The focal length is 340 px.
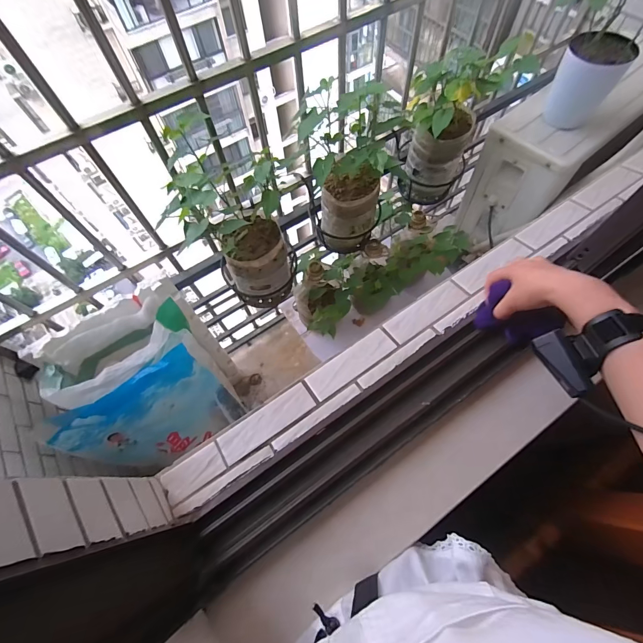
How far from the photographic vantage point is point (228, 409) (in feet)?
3.248

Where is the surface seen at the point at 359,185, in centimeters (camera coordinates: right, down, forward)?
(9.9, -35.6, 87.9)

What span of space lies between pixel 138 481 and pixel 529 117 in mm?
1223

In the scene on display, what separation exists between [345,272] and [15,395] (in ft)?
3.203

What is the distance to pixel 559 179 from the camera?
87.1 centimetres

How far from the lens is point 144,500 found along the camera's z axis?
1.276 ft

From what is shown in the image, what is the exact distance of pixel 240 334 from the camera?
4.861 ft

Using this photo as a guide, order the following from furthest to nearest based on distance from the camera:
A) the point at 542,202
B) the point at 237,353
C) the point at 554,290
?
the point at 237,353, the point at 542,202, the point at 554,290

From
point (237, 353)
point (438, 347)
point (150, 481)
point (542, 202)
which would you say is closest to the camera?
point (150, 481)

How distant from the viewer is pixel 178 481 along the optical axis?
17.64 inches

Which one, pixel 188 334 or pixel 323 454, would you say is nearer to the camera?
pixel 323 454

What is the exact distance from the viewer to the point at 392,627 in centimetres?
24.4

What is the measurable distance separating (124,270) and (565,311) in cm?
93.1

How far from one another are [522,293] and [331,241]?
2.274 feet

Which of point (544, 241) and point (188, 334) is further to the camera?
point (188, 334)

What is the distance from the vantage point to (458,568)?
34.4 centimetres

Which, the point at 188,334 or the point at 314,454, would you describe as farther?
the point at 188,334

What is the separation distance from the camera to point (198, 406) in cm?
89.9

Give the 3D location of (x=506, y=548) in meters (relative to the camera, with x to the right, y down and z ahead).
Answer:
(0.332, 0.407, 0.601)

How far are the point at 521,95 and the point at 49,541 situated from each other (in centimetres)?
172.2

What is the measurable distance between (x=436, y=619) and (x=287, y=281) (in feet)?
2.777

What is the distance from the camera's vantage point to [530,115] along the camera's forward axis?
0.931 meters

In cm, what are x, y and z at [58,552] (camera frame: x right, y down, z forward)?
(-19.1, 16.8, 24.4)
